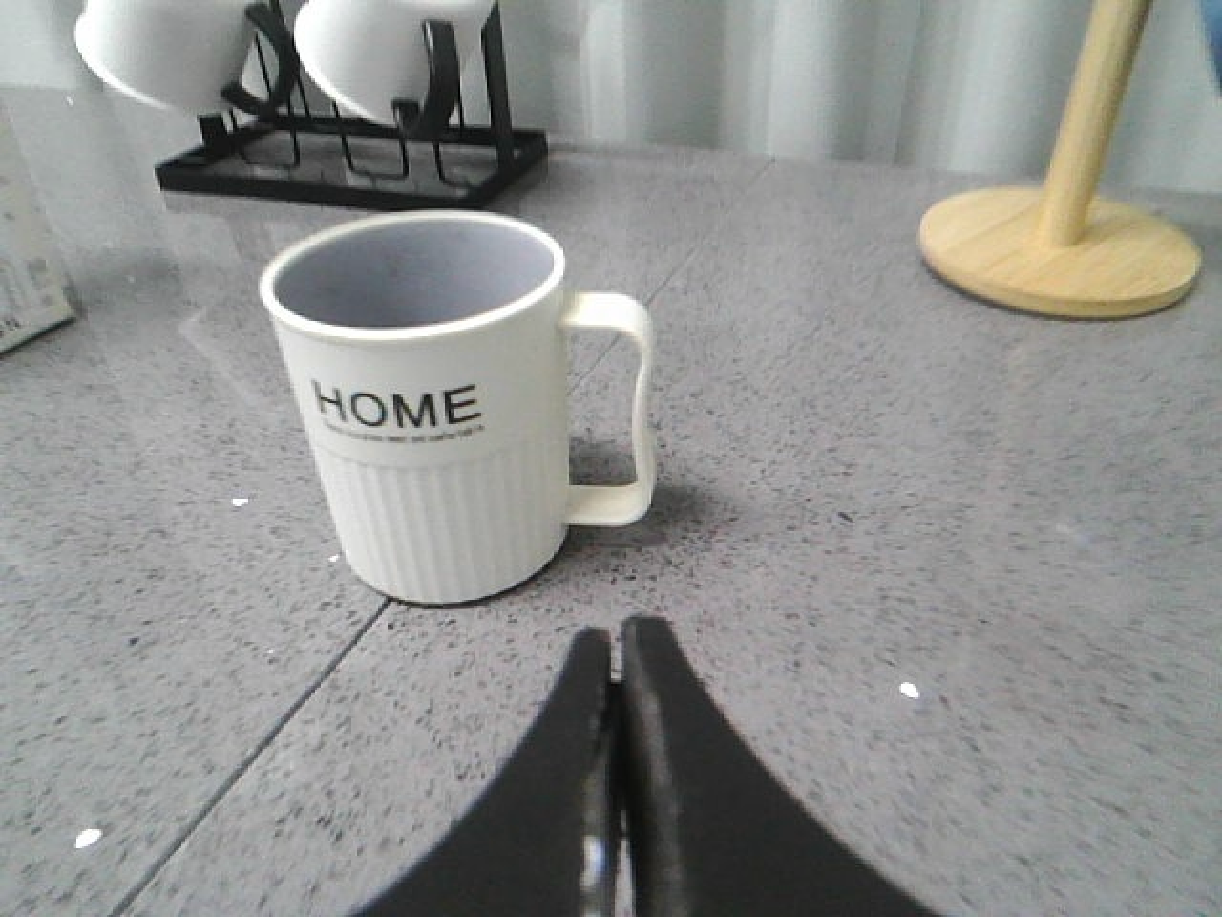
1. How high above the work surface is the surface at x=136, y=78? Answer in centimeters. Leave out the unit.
7.3
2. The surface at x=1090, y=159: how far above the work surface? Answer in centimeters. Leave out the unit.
5.5
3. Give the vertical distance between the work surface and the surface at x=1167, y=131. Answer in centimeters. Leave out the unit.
2.0
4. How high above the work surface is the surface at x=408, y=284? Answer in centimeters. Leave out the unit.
8.0
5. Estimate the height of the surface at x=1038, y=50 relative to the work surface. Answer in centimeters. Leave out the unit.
6.6
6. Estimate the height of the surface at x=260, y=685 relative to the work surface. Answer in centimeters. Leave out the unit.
0.0
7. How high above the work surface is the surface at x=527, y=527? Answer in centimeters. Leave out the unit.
2.4
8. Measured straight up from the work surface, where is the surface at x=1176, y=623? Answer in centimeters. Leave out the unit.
0.0
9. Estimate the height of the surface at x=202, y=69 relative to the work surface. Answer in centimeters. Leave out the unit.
7.4
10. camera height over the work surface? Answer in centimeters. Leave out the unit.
20.3
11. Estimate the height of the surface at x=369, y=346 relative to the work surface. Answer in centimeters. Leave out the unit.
9.4
